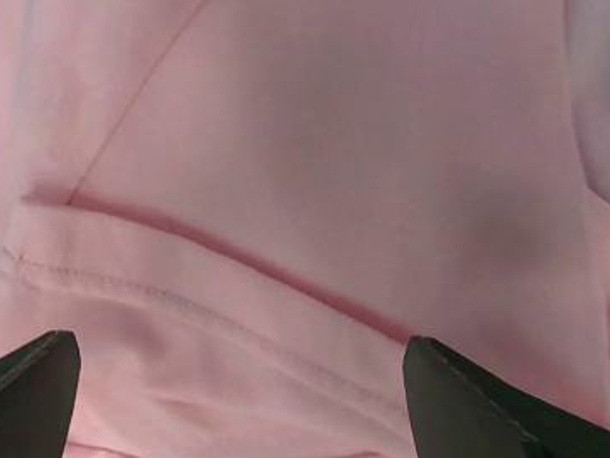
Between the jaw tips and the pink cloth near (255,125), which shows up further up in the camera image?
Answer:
The pink cloth near (255,125).
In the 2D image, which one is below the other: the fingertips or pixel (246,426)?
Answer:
Pixel (246,426).
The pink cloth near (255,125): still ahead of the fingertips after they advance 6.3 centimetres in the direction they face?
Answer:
No.
